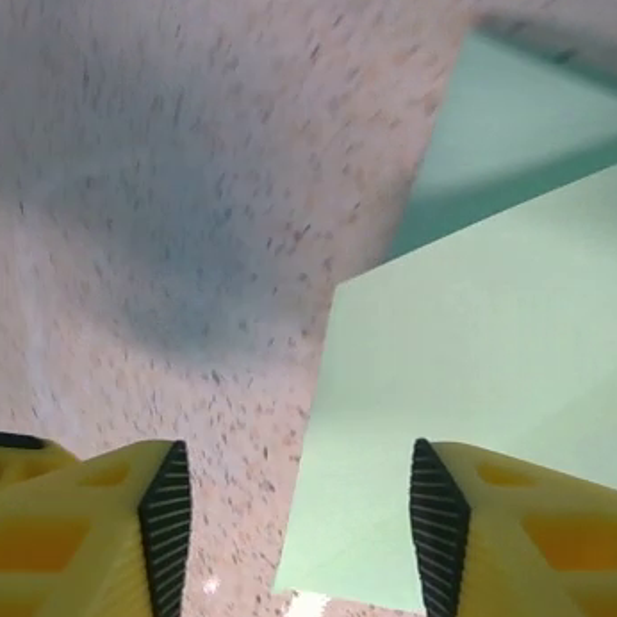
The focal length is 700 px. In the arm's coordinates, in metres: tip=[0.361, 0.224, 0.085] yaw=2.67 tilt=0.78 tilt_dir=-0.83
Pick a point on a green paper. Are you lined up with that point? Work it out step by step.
Green paper: pixel (480, 332)
Where the gripper would land if lowered straight down: (547, 320)
Error right in the picture ≈ -0.015 m
Error up in the picture ≈ -0.005 m
Picture right, in the arm's axes = (cos(yaw), sin(yaw)) = (cos(2.67), sin(2.67)) = (-0.891, 0.454)
Picture up, in the arm's axes = (-sin(yaw), cos(yaw)) = (-0.454, -0.891)
Move = error right × picture right + error up × picture up = -0.015 × (-0.891, 0.454) + (-0.005) × (-0.454, -0.891) = (0.016, -0.002) m
Target = tip + move = (0.361, 0.224) + (0.016, -0.002) = (0.377, 0.222) m
Length of the move = √(0.016² + (-0.002)²) = 0.016 m
Lined up (within 0.02 m)? 0.016 < 0.02, so yes
